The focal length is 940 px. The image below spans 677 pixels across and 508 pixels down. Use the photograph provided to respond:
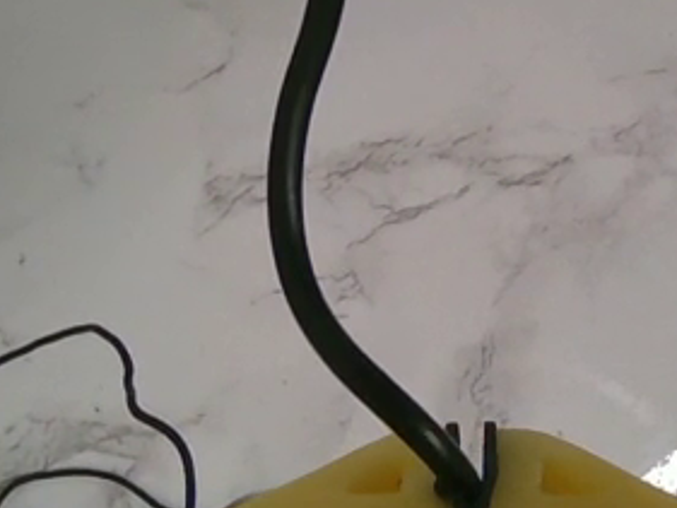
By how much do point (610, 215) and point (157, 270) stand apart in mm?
153

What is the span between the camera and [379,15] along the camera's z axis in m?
0.32

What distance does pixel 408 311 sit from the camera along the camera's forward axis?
11.89 inches

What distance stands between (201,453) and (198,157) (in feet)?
0.29

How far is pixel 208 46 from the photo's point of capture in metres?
0.30

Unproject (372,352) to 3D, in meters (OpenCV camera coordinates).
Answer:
(0.011, 0.031, 0.298)

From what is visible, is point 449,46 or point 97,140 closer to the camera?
point 97,140

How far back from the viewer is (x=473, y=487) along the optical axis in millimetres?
81

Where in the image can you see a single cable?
[299,104]

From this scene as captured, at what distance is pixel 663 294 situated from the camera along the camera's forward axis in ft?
1.05

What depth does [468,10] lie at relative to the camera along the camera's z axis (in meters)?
0.32

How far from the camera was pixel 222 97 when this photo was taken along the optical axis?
30.1cm

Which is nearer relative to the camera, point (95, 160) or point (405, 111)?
point (95, 160)

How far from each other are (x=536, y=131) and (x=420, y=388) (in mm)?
97

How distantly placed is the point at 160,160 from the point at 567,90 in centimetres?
14.2

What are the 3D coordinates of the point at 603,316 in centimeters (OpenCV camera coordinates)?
(9.1, 2.1, 31.5)

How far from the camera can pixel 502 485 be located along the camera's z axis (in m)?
0.08
